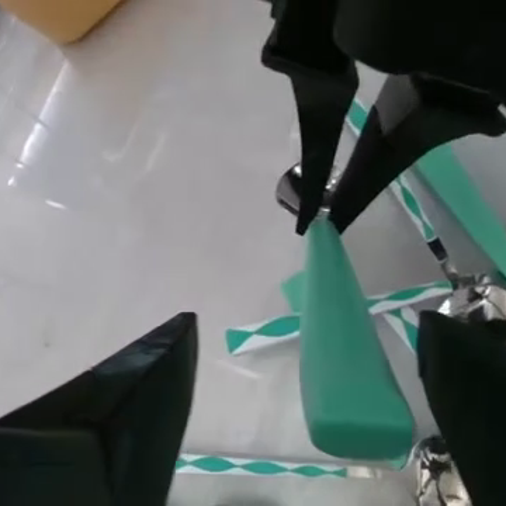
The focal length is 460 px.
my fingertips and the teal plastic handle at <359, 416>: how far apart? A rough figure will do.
0.03 m away.
